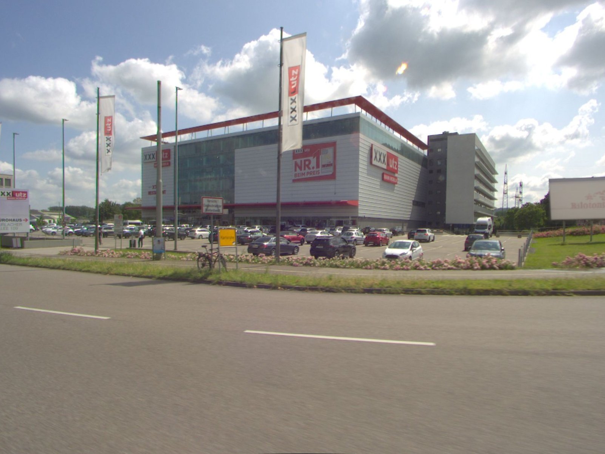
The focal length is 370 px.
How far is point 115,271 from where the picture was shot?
15.6m

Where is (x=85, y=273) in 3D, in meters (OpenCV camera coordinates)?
(-8.97, 1.84, 15.30)

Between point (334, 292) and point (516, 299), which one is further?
point (334, 292)

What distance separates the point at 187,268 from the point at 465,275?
1025cm

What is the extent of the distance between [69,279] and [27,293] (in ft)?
10.8

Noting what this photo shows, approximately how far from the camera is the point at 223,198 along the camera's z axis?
46.6 feet

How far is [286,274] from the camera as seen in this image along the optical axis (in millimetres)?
12616

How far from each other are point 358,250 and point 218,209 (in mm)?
21070

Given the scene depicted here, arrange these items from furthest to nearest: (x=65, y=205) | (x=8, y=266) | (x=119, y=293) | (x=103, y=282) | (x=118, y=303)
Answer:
(x=65, y=205) > (x=8, y=266) > (x=103, y=282) > (x=119, y=293) > (x=118, y=303)

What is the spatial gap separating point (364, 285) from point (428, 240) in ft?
123

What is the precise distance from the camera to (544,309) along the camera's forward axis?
7.28 meters

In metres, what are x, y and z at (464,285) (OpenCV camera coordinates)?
(4.20, 1.45, 9.56)

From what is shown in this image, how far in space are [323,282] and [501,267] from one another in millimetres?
7439

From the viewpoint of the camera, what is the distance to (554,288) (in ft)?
29.8

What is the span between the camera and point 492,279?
398 inches

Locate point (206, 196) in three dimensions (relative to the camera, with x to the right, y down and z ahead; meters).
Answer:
(-3.52, -1.07, 13.66)

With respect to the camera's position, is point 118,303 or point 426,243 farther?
point 426,243

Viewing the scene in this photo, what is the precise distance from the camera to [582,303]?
7.86 m

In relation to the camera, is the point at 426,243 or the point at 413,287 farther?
the point at 426,243

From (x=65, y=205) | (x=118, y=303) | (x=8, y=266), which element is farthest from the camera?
(x=65, y=205)

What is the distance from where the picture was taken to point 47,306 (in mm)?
7985

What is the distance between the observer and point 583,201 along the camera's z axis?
1665 inches

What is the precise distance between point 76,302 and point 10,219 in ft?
119
